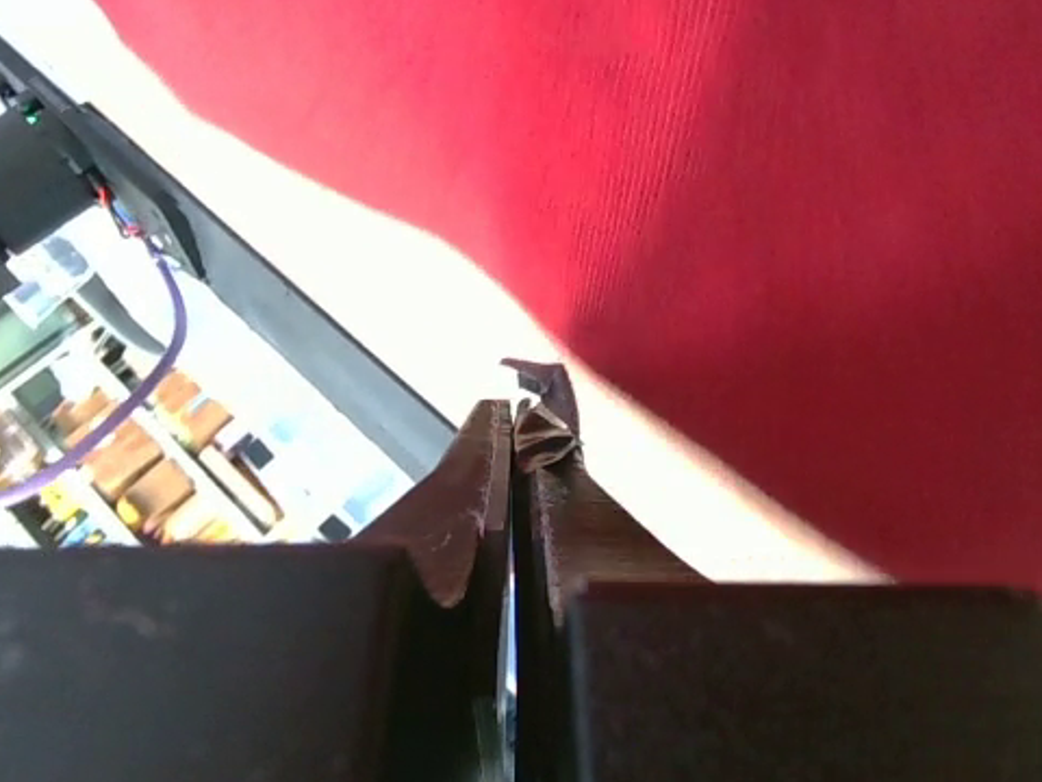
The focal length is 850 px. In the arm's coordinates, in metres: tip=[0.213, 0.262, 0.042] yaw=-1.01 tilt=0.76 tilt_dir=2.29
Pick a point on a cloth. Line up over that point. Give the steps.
Cloth: at (815, 96)
Going straight down, the gripper lands at: (582, 350)
Gap right in the image ≈ 0.021 m
Gap up in the image ≈ 0.068 m
Image right, in the arm's axes = (cos(yaw), sin(yaw)) = (cos(-1.01), sin(-1.01)) = (0.532, -0.847)
Image up, in the arm's axes = (-sin(yaw), cos(yaw)) = (0.847, 0.532)
Move = gap right · image right + gap up · image up = 0.021 · (0.532, -0.847) + 0.068 · (0.847, 0.532) = (0.069, 0.018) m
New position = tip + move = (0.213, 0.262) + (0.069, 0.018) = (0.282, 0.280) m
Length of the move = √(0.069² + 0.018²) = 0.071 m
Lined up before moving (within 0.02 m)? 0.071 ≥ 0.02, so no
